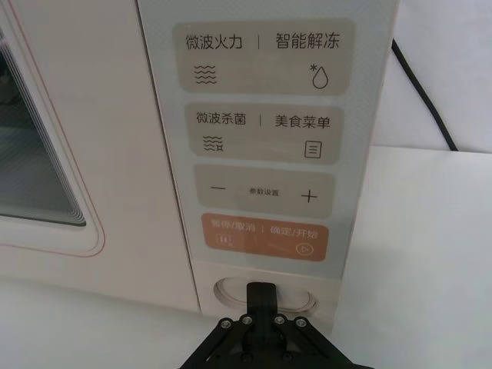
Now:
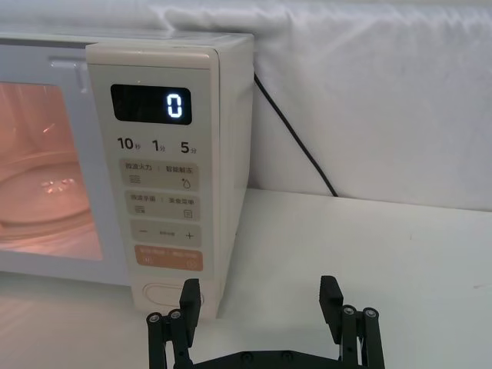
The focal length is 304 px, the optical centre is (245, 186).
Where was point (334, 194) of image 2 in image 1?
[453, 148]
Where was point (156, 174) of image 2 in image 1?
[252, 59]
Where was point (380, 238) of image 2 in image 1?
out of view
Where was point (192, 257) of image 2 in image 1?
[308, 237]
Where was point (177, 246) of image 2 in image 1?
[282, 216]
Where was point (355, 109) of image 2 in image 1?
out of view
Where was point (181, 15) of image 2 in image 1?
out of view
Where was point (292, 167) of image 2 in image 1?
[394, 112]
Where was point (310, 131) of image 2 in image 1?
[429, 55]
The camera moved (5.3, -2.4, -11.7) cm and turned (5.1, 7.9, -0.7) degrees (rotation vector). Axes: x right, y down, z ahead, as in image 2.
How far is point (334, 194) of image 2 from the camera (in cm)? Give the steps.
Same point in image 1: (453, 148)
Lens distortion: small
Corrected for the turn = (453, 148) rotated by (-5.1, -7.9, 0.7) degrees = (396, 179)
Disparity in x = 396 - 334 = 62 px
Pixels from centre = 396 - 245 = 151 px
Depth = (focal length × move right - pixels from centre × move ahead) / disparity = (304 × 5.3 - 151 × (-11.7)) / 62 = (1611.2 - (-1766.7)) / 62 = 3377.9 / 62 = 54.5 cm
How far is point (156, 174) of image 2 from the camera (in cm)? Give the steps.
Same point in image 1: (252, 59)
Lens distortion: small
Corrected for the turn = (252, 59) rotated by (-5.1, -7.9, 0.7) degrees = (212, 89)
Disparity in y = 89 - 174 = -85 px
Pixels from centre = 89 - 186 = -97 px
Depth = (focal length × move down - pixels from centre × move ahead) / disparity = (304 × (-2.4) - (-97) × (-11.7)) / (-85) = (-729.6 - 1134.9) / (-85) = -1864.5 / (-85) = 21.9 cm
